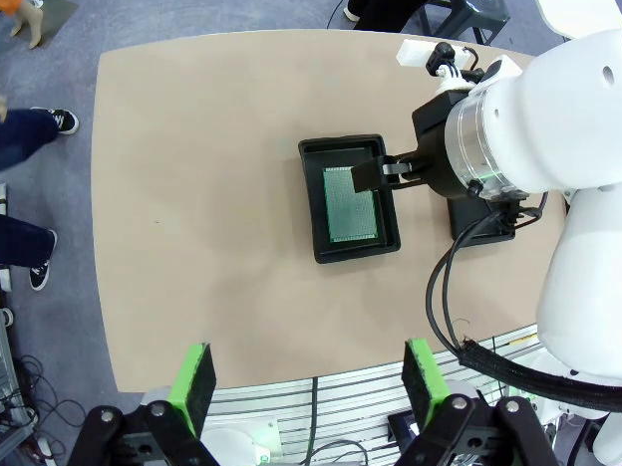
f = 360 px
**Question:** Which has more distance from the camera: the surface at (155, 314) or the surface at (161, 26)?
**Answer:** The surface at (161, 26).

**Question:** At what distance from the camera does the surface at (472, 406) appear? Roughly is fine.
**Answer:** 4 inches.

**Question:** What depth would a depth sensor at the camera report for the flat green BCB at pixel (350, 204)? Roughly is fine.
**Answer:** 23 inches.

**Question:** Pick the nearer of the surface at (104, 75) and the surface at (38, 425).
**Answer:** The surface at (104, 75).

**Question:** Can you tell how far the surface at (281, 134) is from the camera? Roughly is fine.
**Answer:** 22 inches.

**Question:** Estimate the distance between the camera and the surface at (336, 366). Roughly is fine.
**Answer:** 22 inches.

